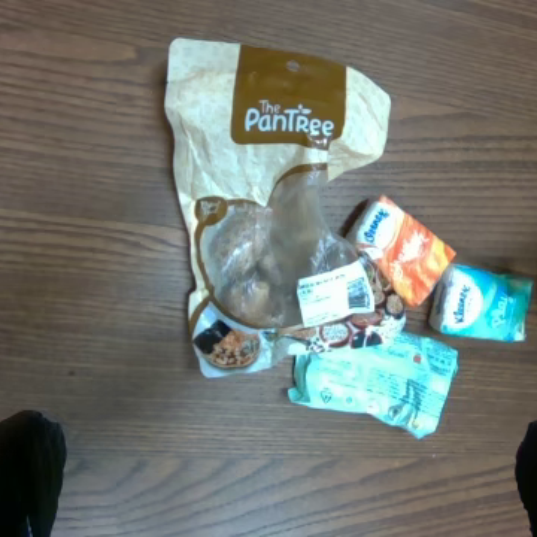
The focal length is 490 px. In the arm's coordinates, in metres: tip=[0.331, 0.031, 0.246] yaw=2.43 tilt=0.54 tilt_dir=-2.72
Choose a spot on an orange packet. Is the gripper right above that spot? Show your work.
Orange packet: at (394, 239)
Spot straight below the gripper: (195, 329)
Offset right in the picture ≈ 0.139 m
Offset up in the picture ≈ 0.064 m
Picture right, in the arm's axes = (cos(yaw), sin(yaw)) = (cos(2.43), sin(2.43)) = (-0.757, 0.653)
Picture up, in the arm's axes = (-sin(yaw), cos(yaw)) = (-0.653, -0.757)
Move = offset right × picture right + offset up × picture up = 0.139 × (-0.757, 0.653) + 0.064 × (-0.653, -0.757) = (-0.147, 0.042) m
Goal = tip + move = (0.331, 0.031) + (-0.147, 0.042) = (0.184, 0.073) m
Distance to move = √((-0.147)² + 0.042²) = 0.153 m
Lined up (within 0.02 m)? 0.153 ≥ 0.02, so no
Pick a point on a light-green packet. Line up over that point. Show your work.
Light-green packet: at (384, 381)
Spot straight below the gripper: (195, 329)
Offset right in the picture ≈ 0.132 m
Offset up in the picture ≈ -0.037 m
Picture right, in the arm's axes = (cos(yaw), sin(yaw)) = (cos(2.43), sin(2.43)) = (-0.757, 0.653)
Picture up, in the arm's axes = (-sin(yaw), cos(yaw)) = (-0.653, -0.757)
Move = offset right × picture right + offset up × picture up = 0.132 × (-0.757, 0.653) + (-0.037) × (-0.653, -0.757) = (-0.076, 0.114) m
Goal = tip + move = (0.331, 0.031) + (-0.076, 0.114) = (0.255, 0.145) m
Distance to move = √((-0.076)² + 0.114²) = 0.137 m
Lined up before the move (within 0.02 m)? 0.137 ≥ 0.02, so no
